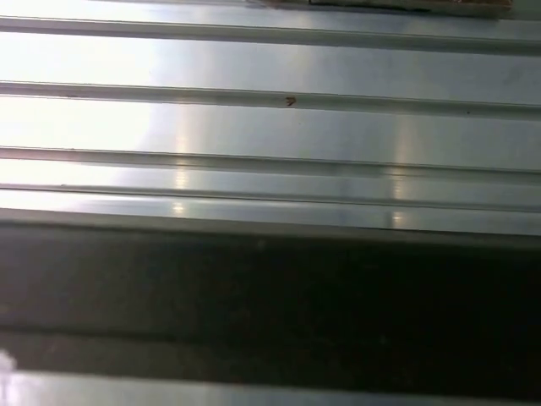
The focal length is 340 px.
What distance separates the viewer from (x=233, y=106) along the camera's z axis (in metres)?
0.211

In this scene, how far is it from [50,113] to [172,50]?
87 mm

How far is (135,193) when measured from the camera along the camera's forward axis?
215mm

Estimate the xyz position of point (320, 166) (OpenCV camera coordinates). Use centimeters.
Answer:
(3.3, -2.7, 21.5)

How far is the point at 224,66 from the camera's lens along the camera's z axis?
20.9cm

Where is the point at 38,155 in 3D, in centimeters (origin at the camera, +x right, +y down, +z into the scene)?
(-14.8, -3.4, 21.3)

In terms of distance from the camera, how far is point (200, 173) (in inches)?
8.49

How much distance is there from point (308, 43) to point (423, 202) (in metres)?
0.124

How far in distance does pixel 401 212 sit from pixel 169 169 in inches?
5.95

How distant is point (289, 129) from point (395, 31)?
90 mm

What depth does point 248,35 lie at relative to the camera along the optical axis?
0.209 metres

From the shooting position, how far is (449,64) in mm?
208

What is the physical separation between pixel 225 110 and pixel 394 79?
108 mm

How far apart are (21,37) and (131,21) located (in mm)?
70

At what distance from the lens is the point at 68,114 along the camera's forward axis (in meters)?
0.211

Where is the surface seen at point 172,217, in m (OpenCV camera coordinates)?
(-0.062, 0.006, 0.214)

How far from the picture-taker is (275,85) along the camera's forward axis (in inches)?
8.26

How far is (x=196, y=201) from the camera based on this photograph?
21.5 cm
